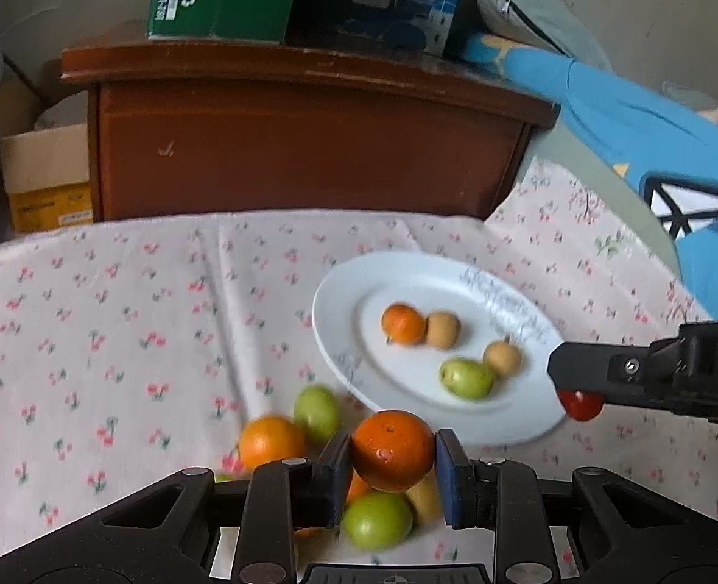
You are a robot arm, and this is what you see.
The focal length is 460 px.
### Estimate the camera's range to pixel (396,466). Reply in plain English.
The distance between the lens and pixel (396,466) is 5.2 inches.

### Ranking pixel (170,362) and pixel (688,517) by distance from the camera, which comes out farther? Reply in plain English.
Between pixel (170,362) and pixel (688,517), the object deeper in the scene is pixel (170,362).

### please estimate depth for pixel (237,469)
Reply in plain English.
The camera sees pixel (237,469) at a depth of 8.8 inches.

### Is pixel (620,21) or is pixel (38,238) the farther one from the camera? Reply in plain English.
Of pixel (620,21) and pixel (38,238), the one with the larger depth is pixel (620,21).

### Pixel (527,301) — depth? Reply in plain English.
Pixel (527,301) lies at roughly 15.3 inches from the camera.

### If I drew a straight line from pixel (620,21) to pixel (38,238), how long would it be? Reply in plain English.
The real-world distance between pixel (620,21) and pixel (38,238) is approximately 46.1 inches.

